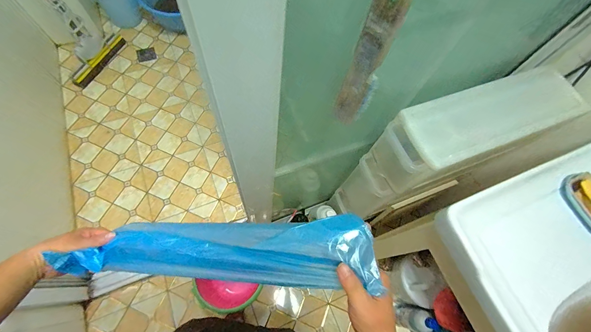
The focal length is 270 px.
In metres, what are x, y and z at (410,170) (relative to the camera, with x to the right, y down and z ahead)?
(0.242, 0.010, 0.563)

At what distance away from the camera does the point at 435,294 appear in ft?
2.312

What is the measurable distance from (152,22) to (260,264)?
195.0cm

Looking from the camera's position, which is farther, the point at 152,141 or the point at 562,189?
the point at 152,141

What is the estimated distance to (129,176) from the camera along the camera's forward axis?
4.340 feet

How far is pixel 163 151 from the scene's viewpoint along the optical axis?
138.2 centimetres

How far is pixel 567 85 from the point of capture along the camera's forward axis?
626mm

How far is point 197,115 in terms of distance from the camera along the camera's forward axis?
1.467 metres

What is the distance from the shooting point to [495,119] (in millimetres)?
543

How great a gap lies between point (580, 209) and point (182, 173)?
4.638ft

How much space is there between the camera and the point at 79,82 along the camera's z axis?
1496 millimetres

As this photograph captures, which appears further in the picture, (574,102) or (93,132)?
(93,132)

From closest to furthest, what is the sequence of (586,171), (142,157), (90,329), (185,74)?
(586,171) < (90,329) < (142,157) < (185,74)

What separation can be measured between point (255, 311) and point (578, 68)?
124.8 centimetres

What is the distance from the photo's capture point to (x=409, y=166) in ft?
1.842

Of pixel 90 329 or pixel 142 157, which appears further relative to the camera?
pixel 142 157

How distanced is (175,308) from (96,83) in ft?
4.477

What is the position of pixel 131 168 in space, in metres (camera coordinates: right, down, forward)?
(-0.826, 0.012, 1.342)

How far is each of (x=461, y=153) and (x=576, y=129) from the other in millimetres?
407

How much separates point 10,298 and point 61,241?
84 millimetres

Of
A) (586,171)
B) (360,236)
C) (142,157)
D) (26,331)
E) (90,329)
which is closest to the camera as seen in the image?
(360,236)

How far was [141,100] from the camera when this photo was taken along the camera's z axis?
58.93 inches

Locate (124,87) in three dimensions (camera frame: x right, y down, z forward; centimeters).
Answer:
(-97.6, -44.9, 152.1)
